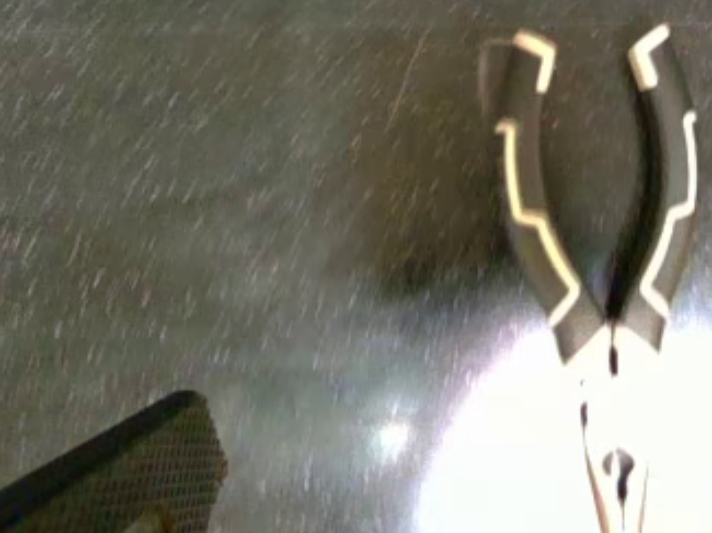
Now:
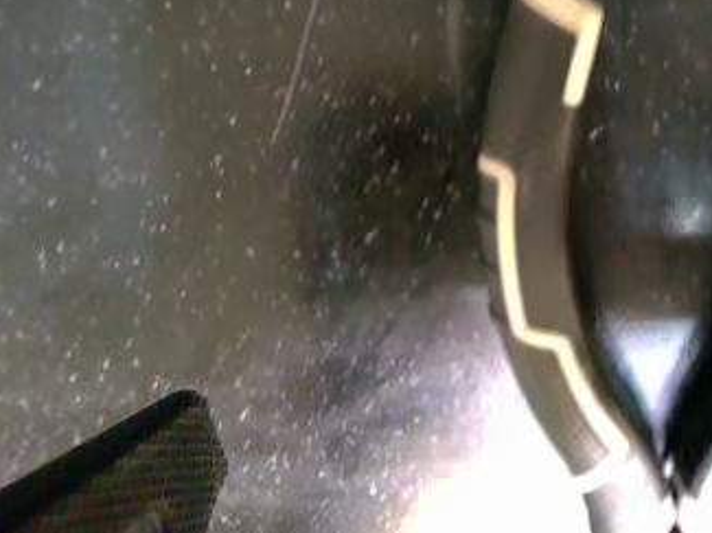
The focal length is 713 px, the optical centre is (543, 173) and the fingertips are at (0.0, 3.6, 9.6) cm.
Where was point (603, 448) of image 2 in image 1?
[565, 289]
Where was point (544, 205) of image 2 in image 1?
[530, 142]
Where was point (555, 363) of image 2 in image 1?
[536, 234]
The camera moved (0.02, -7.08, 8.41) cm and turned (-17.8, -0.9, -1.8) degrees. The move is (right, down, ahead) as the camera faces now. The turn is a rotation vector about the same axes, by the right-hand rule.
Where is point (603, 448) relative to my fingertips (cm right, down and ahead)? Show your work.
Same point in image 1: (565, 289)
Lens distortion: small
Without the rotation = (565, 289) rotated by (17.8, 0.9, 1.8) degrees = (576, 67)
Shift in y = 67 - 448 = -381 px
Pixels from centre = 67 - 173 = -106 px
Depth = (focal length * move down - pixels from centre * move ahead) / shift = (713 * (-7.08) - (-106) * 8.41) / (-381) = (-5048.04 - (-891.46)) / (-381) = -4156.58 / (-381) = 10.9 cm
Right of the camera = (x - centre x) * depth / focal length = (603 - 543) * 10.9 / 713 = 0.9 cm
Down from the camera = (y - centre y) * depth / focal length = (448 - 173) * 10.9 / 713 = 4.2 cm
Offset = (right, down, depth) - fingertips = (0.9, 4.2, 10.9) - (0.0, 3.6, 9.6) = (0.9, 0.6, 1.3) cm
Would closing now pinch that exact spot? maybe
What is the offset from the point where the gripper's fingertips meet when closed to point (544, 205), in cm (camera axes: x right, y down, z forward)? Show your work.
Same point in image 1: (530, 142)
Lens distortion: small
Without the rotation = (530, 142) rotated by (17.8, 0.9, 1.8) degrees = (546, -91)
Shift in y = -91 - 205 = -296 px
Pixels from centre = -91 - 173 = -264 px
Depth = (focal length * move down - pixels from centre * move ahead) / shift = (713 * (-7.08) - (-264) * 8.41) / (-296) = (-5048.04 - (-2220.24)) / (-296) = -2827.8 / (-296) = 9.6 cm
Right of the camera = (x - centre x) * depth / focal length = (544 - 543) * 9.6 / 713 = 0.0 cm
Down from the camera = (y - centre y) * depth / focal length = (205 - 173) * 9.6 / 713 = 0.4 cm
Offset = (right, down, depth) - fingertips = (0.0, 0.4, 9.6) - (0.0, 3.6, 9.6) = (0.0, -3.2, 0.0) cm
Would closing now pinch that exact spot? no
